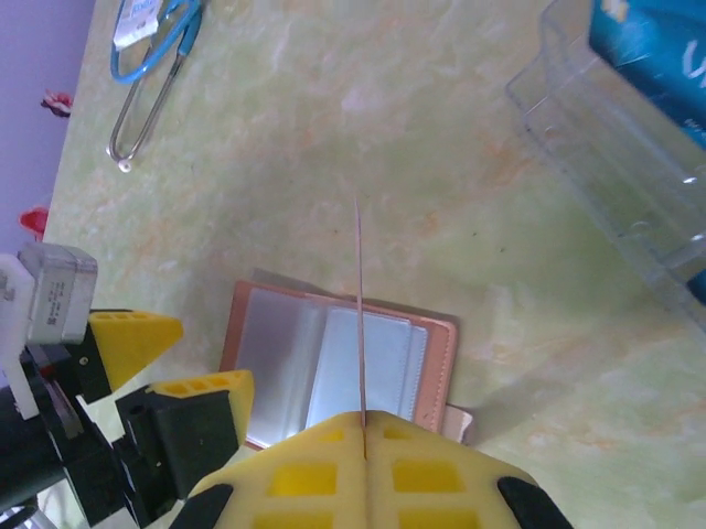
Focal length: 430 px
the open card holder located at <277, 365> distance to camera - 28.6 cm.
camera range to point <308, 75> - 31.5 cm.
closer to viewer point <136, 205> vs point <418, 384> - Point <418, 384>.
